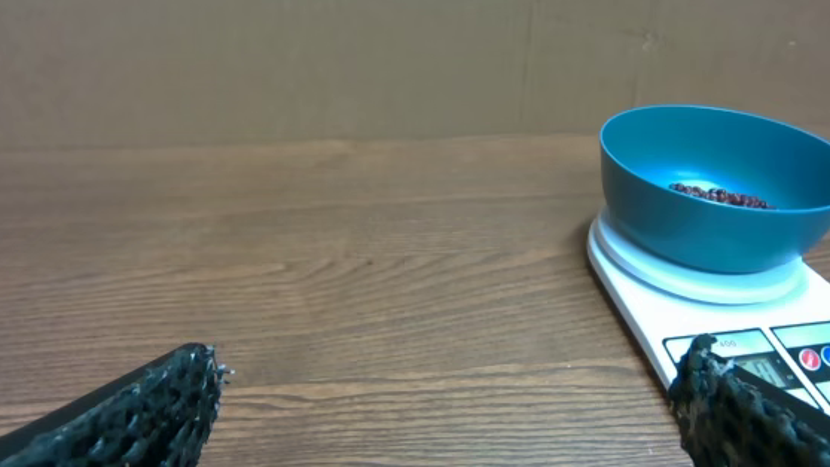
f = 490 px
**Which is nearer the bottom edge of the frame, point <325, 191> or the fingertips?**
the fingertips

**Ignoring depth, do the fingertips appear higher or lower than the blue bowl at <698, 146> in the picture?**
lower

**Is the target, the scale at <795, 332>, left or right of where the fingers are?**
right

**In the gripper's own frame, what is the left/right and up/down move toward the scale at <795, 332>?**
21 centimetres right, 13 centimetres down

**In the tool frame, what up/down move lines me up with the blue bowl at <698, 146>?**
7 centimetres down

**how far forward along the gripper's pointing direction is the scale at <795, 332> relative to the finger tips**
16 centimetres

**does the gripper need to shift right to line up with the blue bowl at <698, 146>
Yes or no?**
yes

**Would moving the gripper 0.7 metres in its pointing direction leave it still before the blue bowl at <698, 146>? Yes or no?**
no

